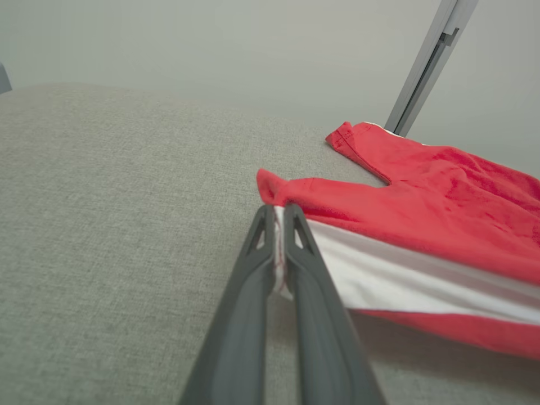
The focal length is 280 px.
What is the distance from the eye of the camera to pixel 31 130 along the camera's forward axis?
0.847 ft

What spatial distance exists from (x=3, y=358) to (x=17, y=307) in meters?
0.02

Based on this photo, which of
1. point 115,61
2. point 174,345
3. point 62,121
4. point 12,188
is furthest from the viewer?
point 115,61

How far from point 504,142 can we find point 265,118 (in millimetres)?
683

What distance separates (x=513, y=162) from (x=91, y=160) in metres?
0.92

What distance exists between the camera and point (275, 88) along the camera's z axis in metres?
0.64

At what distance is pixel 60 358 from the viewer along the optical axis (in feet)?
0.41

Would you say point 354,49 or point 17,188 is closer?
point 17,188

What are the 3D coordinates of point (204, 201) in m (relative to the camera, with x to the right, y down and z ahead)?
(-0.048, -0.001, 0.209)

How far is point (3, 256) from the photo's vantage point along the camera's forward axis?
157mm

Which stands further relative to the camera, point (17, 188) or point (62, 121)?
point (62, 121)

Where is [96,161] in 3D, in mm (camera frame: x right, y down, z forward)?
(-141, -34, 232)

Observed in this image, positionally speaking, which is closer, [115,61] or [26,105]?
[26,105]

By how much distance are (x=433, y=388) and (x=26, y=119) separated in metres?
0.39

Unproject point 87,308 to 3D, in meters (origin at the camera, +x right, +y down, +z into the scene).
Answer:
(-0.091, 0.053, 0.143)

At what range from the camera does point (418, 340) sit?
152mm

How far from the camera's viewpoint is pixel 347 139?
30.0 centimetres

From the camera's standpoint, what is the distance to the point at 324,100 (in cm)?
64.2

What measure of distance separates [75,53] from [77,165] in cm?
59.7

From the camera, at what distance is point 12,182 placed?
201 mm

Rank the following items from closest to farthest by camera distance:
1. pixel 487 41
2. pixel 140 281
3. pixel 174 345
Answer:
pixel 174 345, pixel 140 281, pixel 487 41

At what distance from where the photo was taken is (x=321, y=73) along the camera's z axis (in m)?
0.60

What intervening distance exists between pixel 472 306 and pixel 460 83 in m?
0.67
